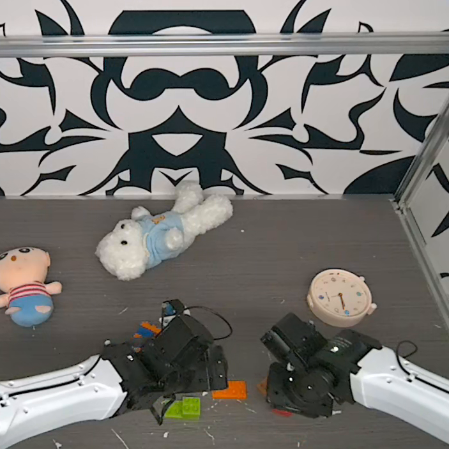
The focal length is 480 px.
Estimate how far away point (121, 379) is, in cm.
58.1
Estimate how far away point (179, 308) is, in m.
0.788
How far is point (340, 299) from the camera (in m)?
1.015
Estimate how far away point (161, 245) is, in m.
1.011
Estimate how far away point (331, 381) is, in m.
0.598
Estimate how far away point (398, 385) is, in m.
0.540
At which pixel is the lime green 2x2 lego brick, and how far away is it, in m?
(190, 405), 0.868 m
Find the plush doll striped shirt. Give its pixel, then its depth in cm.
(23, 271), 99.0 cm
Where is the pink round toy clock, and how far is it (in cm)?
(335, 294), 102.4 cm
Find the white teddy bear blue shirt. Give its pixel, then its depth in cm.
(135, 244), 102.4 cm
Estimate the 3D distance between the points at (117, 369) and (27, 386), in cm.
12.7
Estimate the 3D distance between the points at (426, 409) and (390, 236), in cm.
77.5
